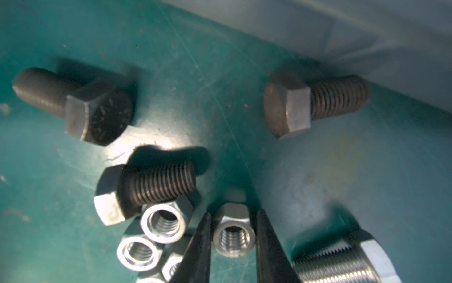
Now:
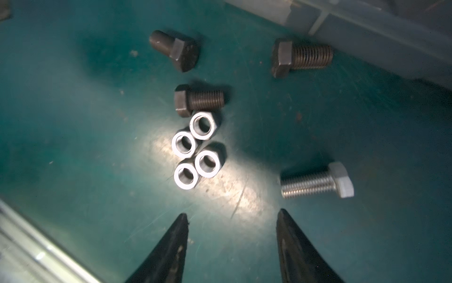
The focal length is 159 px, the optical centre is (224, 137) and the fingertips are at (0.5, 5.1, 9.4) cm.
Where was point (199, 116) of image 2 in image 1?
[154, 211]
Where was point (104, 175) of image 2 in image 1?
out of view
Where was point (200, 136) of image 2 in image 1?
[164, 238]
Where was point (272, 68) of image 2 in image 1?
[267, 119]
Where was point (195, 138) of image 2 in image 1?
[155, 242]
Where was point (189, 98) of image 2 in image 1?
[128, 191]
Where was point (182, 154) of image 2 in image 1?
[139, 266]
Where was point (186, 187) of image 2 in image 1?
out of view
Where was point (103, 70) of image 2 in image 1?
out of view
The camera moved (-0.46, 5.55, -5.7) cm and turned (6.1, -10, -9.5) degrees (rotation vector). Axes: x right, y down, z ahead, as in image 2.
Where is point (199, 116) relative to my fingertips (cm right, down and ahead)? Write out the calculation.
Same point in image 1: (154, 211)
Lens distortion: small
With the camera's turn undone = (154, 211) rotated by (-6.1, 10, 9.5) degrees = (170, 216)
Parallax in y = 216 - 116 = 100 px
Pixels from centre = 216 - 137 = 79 px
Depth = (focal length * move down - pixels from centre * move ahead) / parallax = (159 * 5.55 - 79 * (-5.7)) / 100 = (882.45 - (-450.3)) / 100 = 1332.75 / 100 = 13.3 cm
Right of the camera ~ -2.2 cm
Down from the camera ~ -1.6 cm
From the fingertips = (right, down, depth) - fingertips = (-2.2, -1.6, 13.3) - (0.5, 5.1, 9.4) = (-2.7, -6.7, 3.9) cm
Between the fingers? no
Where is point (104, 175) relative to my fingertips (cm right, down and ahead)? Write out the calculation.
Same point in image 1: out of view, so can't triangulate
Depth ~ 18.1 cm
Right of the camera ~ -13.8 cm
Down from the camera ~ 4.1 cm
From the fingertips = (right, down, depth) - fingertips = (-13.8, 4.1, 18.1) - (0.5, 5.1, 9.4) = (-14.3, -1.0, 8.7) cm
Between the fingers? no
